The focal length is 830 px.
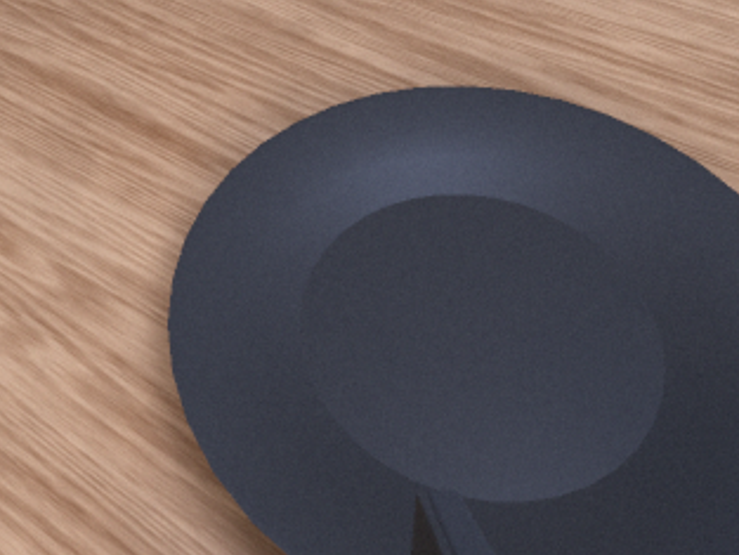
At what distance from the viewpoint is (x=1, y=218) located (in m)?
0.366

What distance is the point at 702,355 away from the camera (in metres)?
0.343

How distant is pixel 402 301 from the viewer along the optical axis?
351 mm

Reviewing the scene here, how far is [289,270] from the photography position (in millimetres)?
352

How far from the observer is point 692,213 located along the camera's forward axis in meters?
0.370

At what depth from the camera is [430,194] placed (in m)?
0.384

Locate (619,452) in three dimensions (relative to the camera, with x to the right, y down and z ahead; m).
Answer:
(0.083, 0.059, 0.323)

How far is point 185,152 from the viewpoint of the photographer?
0.396 meters

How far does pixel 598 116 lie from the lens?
39.1 cm
